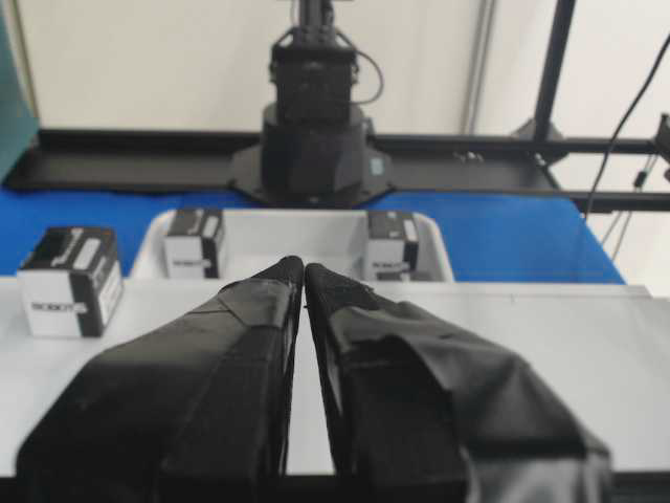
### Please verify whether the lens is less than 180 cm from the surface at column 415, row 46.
Yes.

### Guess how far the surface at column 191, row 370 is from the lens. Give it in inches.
Roughly 2.5 in.

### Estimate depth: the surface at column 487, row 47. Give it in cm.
Roughly 113.3 cm.

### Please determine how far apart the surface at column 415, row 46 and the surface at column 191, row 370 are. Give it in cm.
Roughly 113.5 cm.

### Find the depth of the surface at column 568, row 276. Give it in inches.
Roughly 24.9 in.

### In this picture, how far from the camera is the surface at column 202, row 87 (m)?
Roughly 1.136 m.

